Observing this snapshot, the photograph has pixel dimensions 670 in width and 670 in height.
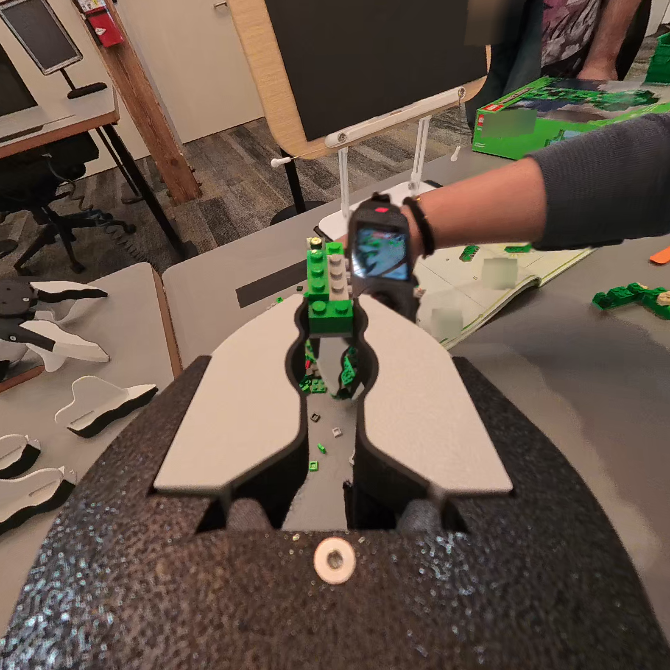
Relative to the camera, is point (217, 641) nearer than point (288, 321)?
Yes

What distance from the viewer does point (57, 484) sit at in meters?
0.30

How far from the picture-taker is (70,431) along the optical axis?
35.9cm

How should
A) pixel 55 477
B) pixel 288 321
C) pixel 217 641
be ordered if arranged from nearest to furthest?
pixel 217 641
pixel 288 321
pixel 55 477

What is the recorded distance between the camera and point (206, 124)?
328.3 centimetres

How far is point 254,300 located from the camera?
499 mm

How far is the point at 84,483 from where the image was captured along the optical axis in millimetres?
64

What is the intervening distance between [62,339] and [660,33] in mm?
5045

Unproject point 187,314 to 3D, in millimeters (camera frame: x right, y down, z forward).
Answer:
(-220, -32, 503)

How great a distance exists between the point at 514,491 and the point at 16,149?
172.5 centimetres

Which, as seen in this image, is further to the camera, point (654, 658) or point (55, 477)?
point (55, 477)

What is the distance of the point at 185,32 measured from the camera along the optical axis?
2.79m

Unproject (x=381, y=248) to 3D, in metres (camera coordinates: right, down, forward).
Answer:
(0.028, -0.055, 0.213)

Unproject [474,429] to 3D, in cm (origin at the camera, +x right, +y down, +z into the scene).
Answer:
(3.0, 2.0, 7.6)

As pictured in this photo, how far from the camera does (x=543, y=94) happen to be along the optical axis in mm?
641

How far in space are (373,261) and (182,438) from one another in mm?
160

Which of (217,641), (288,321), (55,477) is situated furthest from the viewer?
(55,477)

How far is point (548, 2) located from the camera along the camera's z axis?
63.5 cm

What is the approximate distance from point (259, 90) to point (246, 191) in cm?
213.7

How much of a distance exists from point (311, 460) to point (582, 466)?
0.759ft

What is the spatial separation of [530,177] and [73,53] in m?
2.89

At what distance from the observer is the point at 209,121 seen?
327.7 centimetres
